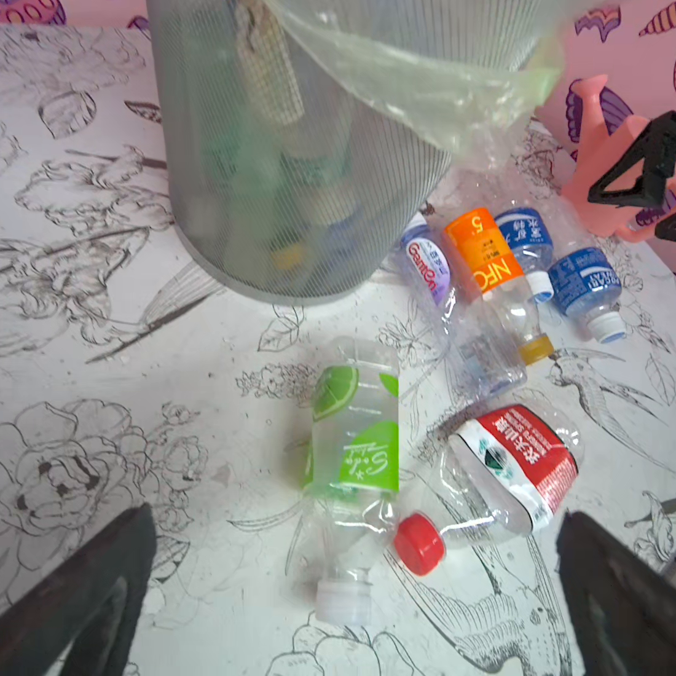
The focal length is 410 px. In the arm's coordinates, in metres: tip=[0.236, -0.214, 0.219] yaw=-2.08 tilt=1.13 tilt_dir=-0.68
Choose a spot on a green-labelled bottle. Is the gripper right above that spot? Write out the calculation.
Green-labelled bottle: at (356, 442)
Going straight down, the gripper lands at: (247, 591)
Error right in the image ~ 0.050 m
Error up in the image ~ 0.072 m
Image right, in the arm's axes = (cos(yaw), sin(yaw)) = (cos(-2.08), sin(-2.08)) = (-0.487, -0.873)
Image up, in the arm's axes = (-sin(yaw), cos(yaw)) = (0.873, -0.487)
Move = error right * image right + error up * image up = 0.050 * (-0.487, -0.873) + 0.072 * (0.873, -0.487) = (0.039, -0.079) m
New position = tip + move = (0.236, -0.214) + (0.039, -0.079) = (0.275, -0.293) m
Length of the move = sqrt(0.039**2 + (-0.079)**2) = 0.088 m
Lined up (within 0.02 m)? 0.088 >= 0.02, so no
